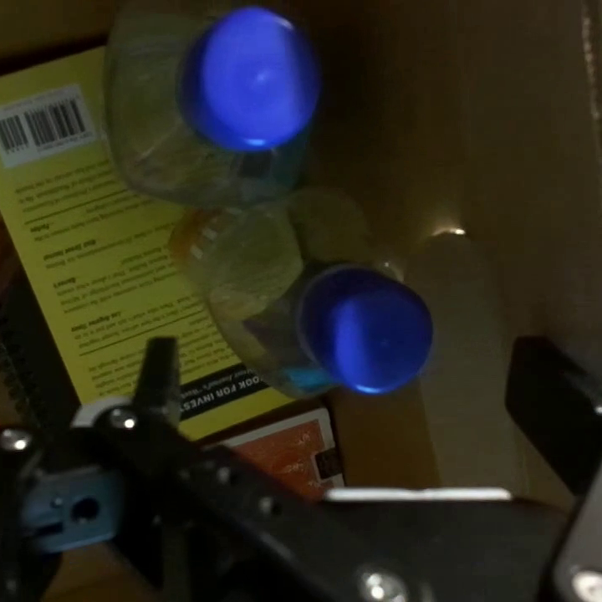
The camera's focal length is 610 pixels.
Swinging the camera to the right, is the yellow booklet lost from view later or earlier than the middle of the current shot?
Answer:
earlier
With y pointing up, when moving the mouse from the yellow booklet to the blue cap near (250, 72), is the vertical offset negative or positive?
Answer:
positive
Which side edge of the image is the blue cap near (250, 72) not nearer to than the yellow booklet, left or right?
Answer:
left
If a banner gradually covered the image from the bottom up, which of the blue cap near (250, 72) or the yellow booklet would be hidden first?
Answer:
the yellow booklet
